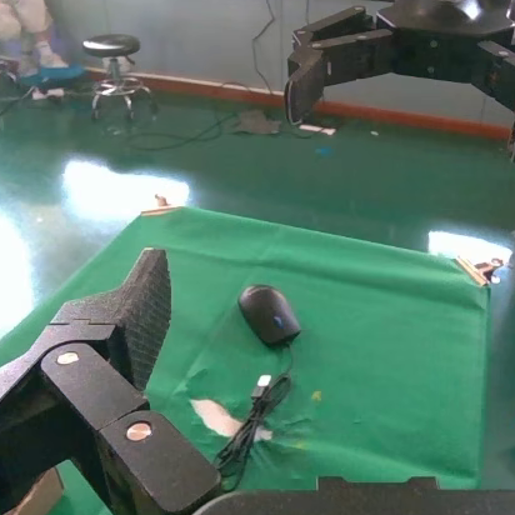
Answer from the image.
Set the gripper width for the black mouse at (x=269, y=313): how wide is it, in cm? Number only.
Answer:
6.1
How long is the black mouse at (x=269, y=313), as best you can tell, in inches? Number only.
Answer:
3.6
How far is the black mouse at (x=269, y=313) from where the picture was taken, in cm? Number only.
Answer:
69.8
